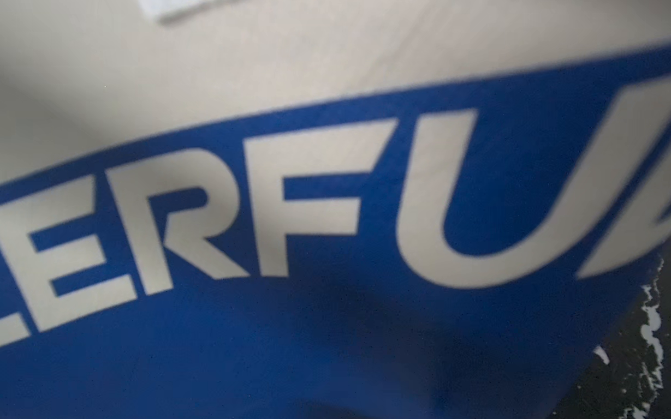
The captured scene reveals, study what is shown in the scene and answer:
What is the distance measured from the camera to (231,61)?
0.197ft

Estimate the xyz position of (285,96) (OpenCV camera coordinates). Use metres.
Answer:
(-0.008, -0.016, 0.060)

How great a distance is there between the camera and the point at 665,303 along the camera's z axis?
0.552 ft

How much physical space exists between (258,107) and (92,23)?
0.092ft

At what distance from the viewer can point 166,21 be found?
59 millimetres

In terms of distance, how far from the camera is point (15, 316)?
9.1cm

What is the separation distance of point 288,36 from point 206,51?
0.044ft

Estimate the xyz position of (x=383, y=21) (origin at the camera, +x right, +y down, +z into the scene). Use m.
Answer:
(0.007, -0.026, 0.056)

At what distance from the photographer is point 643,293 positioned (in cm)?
17.3

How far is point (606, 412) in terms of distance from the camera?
0.15 meters

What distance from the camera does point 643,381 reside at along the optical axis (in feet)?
0.51

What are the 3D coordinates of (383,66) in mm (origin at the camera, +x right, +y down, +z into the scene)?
(7, -20, 58)

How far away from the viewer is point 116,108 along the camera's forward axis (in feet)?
0.21

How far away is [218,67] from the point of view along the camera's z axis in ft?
0.20
